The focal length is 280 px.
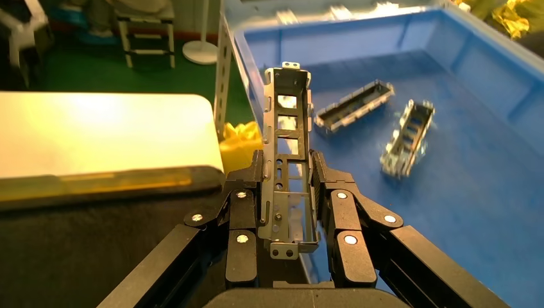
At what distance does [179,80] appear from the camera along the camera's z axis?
1697 mm

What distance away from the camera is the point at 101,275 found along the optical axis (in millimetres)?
364

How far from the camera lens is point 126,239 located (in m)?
0.402

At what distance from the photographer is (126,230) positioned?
0.409 m

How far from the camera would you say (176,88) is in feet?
5.412

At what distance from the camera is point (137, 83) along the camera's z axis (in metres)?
1.595

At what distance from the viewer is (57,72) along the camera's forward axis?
1.518 meters

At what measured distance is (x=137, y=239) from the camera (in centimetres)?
40.5

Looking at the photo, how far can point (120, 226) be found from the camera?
0.410 meters
